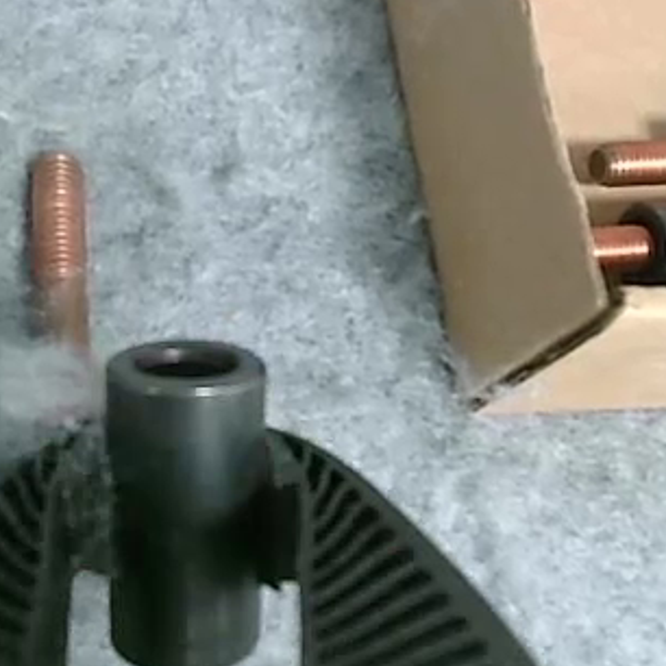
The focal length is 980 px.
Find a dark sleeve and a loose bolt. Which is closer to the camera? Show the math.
Dark sleeve: at (186, 547), depth ≈ 11.4 cm
Loose bolt: at (55, 251), depth ≈ 17.2 cm
Compare the depths: 11.4 < 17.2
Answer: dark sleeve
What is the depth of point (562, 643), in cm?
16.7
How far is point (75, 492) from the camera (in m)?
0.11
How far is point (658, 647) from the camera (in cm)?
17.0
